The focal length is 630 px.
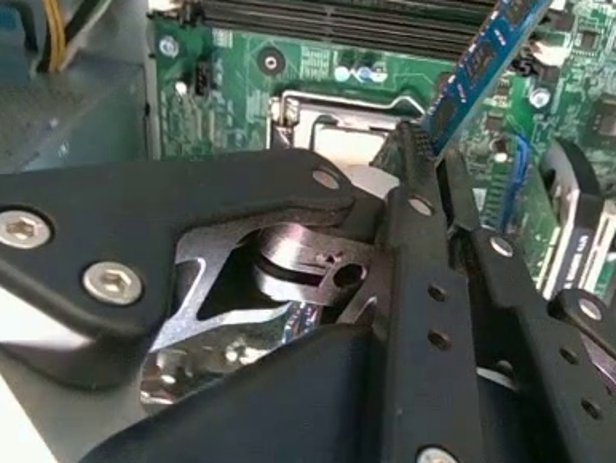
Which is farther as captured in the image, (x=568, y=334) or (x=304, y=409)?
(x=568, y=334)

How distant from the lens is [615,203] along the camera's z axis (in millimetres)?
275

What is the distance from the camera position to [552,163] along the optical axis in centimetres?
23.3

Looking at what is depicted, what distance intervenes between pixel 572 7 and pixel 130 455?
23.5 centimetres

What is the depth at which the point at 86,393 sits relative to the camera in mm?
77

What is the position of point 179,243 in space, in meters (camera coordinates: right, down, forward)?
(-0.018, 0.002, 0.091)

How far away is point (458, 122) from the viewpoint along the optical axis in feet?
0.518

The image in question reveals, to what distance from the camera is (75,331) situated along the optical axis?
2.82 inches

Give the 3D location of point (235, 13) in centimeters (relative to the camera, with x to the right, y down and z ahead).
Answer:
(-2.9, -8.7, 25.4)

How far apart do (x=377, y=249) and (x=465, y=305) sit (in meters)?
0.022

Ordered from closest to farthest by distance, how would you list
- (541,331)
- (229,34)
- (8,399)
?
(8,399), (541,331), (229,34)

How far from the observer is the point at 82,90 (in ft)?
0.847

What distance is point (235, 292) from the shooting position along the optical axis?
114 mm

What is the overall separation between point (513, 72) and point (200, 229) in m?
0.198

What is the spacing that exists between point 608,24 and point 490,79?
0.118 m

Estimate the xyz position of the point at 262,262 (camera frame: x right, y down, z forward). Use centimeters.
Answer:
(-0.8, 0.6, 11.6)

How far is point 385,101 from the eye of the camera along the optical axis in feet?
0.876

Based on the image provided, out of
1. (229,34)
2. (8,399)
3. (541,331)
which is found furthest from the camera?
(229,34)

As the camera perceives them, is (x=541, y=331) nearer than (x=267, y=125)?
Yes

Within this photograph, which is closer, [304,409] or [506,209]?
[304,409]

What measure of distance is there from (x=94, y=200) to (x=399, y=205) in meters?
0.059

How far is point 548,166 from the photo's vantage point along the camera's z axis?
238 millimetres
